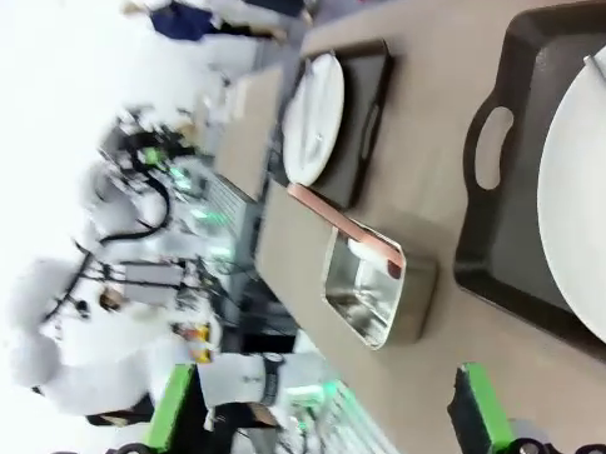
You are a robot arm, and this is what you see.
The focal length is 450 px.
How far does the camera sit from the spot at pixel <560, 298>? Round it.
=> About 33 cm
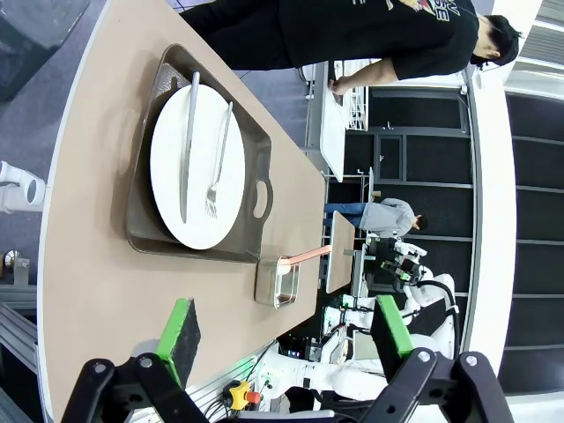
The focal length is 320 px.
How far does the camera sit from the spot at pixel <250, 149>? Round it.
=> About 67 cm
